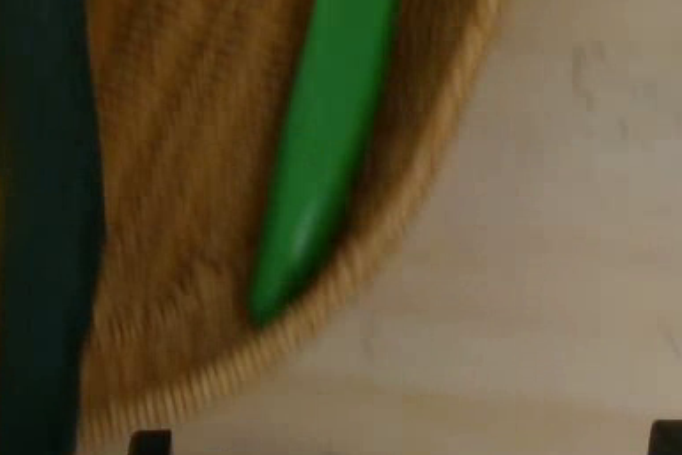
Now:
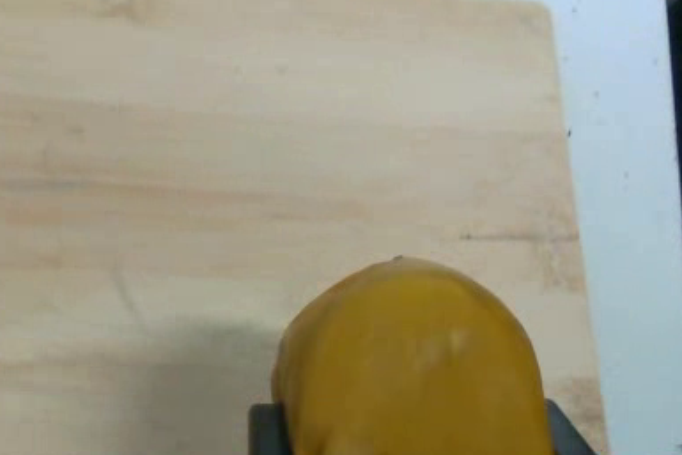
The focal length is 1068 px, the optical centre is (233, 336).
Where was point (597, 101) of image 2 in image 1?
out of view
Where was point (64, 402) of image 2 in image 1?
out of view
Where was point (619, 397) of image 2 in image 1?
out of view
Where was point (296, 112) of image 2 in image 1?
out of view
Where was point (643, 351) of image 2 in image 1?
out of view
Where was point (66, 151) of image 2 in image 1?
out of view
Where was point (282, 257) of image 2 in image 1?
out of view
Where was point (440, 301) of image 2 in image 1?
out of view
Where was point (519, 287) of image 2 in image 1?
out of view
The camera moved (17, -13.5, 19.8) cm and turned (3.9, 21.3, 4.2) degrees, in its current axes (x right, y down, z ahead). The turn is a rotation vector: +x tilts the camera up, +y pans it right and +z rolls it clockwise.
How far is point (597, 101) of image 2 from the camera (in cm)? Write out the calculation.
Match in image 1: out of view, so can't triangulate
Depth by eye: about 33.2 cm
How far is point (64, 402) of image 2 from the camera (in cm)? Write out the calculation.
Match in image 1: out of view, so can't triangulate
Depth by eye: about 25.3 cm
